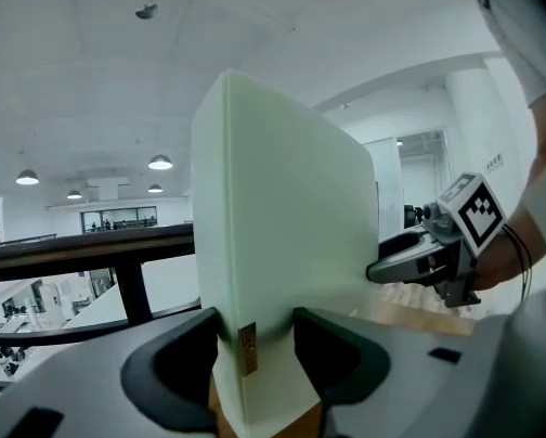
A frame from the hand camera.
The depth of the slab at (281, 226) is 0.09 metres.
The spot at pixel (158, 126) sits 3.14 metres from the camera.
The depth of the spot at pixel (142, 171) is 4.70 metres.
Between the spot at pixel (142, 171) and the slab at (281, 226), the distance is 6.74 metres.
